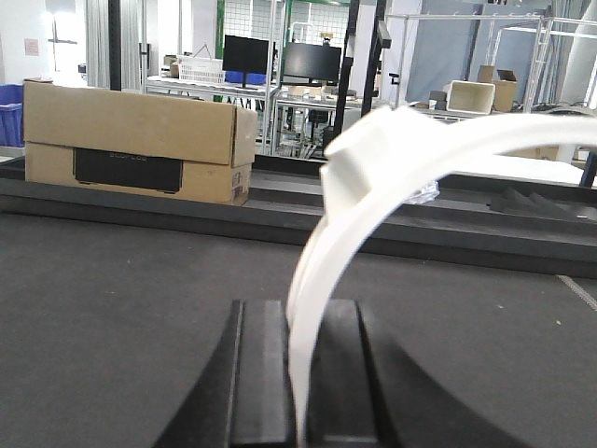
Q: How wide must the gripper open to fit around the box?
A: About 21.7 centimeters
Q: Kindly provide the distance between the pipe and the box.
A: About 98.1 centimeters
Q: Is the box or is the pipe the farther one from the camera?
A: The box
